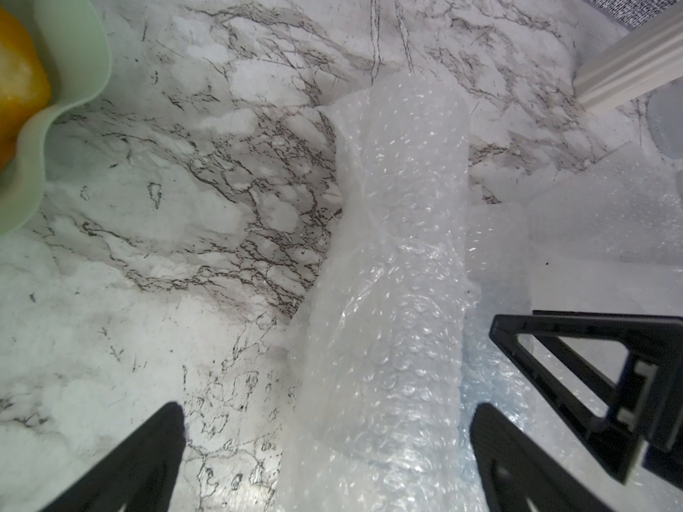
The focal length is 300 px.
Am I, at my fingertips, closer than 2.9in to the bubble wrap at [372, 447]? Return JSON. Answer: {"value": true}
